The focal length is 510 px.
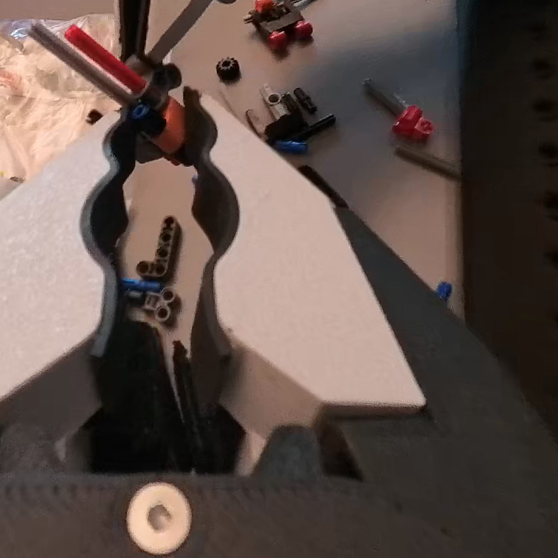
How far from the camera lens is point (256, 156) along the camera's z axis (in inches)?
4.24

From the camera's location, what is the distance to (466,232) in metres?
0.22

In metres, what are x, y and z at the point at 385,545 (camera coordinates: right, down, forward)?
(0.008, 0.023, 0.057)

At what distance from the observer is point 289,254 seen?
89mm

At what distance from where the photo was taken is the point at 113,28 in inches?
10.76

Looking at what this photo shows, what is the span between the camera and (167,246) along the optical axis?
234 mm

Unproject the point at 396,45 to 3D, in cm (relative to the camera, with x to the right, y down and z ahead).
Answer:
(6.1, -12.5, 26.8)

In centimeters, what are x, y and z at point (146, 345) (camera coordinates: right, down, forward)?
(-5.7, 2.6, 21.7)

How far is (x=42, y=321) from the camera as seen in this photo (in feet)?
0.23

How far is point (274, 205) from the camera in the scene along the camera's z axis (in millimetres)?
98

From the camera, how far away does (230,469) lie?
0.21 meters

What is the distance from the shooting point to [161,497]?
0.06 m
